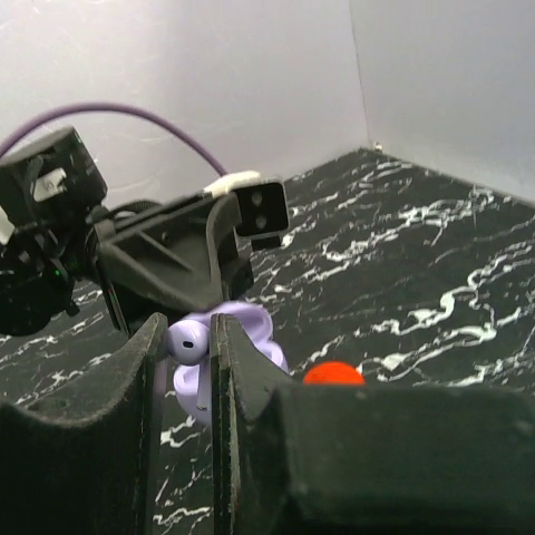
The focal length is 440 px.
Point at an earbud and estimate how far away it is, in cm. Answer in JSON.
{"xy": [187, 337], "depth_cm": 14.6}
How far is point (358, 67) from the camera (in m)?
0.71
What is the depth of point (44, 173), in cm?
28.9
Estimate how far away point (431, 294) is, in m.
0.41
